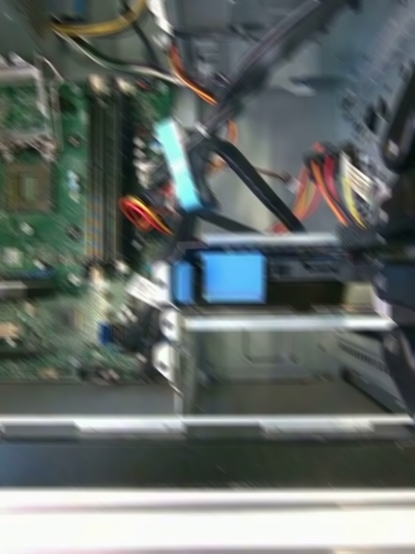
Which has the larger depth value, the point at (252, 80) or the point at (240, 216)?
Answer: The point at (240, 216).
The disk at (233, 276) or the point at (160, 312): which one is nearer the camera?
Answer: The disk at (233, 276).
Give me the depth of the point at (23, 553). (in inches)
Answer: ~12.6 inches.
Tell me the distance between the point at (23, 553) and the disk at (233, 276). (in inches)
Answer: ~13.0 inches.
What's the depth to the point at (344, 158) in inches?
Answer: ~7.2 inches.
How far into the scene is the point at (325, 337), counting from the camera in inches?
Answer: ~12.3 inches.
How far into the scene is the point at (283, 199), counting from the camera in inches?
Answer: ~12.6 inches.
